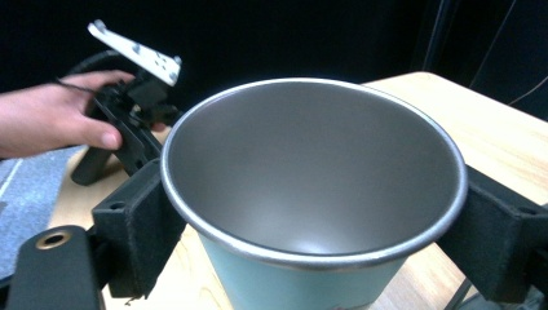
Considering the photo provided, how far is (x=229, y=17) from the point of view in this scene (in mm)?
867

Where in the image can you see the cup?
[310, 194]

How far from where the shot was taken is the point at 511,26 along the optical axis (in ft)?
3.65

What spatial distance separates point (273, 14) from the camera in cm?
96.7

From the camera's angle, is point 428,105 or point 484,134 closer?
point 484,134

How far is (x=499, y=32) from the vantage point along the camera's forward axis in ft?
3.78

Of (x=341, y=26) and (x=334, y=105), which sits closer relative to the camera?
(x=334, y=105)

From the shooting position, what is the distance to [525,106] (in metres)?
1.17

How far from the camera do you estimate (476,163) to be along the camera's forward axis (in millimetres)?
316

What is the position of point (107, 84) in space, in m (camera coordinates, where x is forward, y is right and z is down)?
(0.267, -0.159, -0.067)

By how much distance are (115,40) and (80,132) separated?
0.284 feet

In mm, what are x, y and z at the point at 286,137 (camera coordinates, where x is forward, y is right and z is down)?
(132, 6, -8)

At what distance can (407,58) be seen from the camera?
1437mm

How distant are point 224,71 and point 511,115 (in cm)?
79.0

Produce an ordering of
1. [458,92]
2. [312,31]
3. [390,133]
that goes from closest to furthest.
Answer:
[390,133] → [458,92] → [312,31]

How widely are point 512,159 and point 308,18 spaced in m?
0.92

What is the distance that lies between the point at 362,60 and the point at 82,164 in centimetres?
127.0

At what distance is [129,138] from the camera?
25.3 centimetres
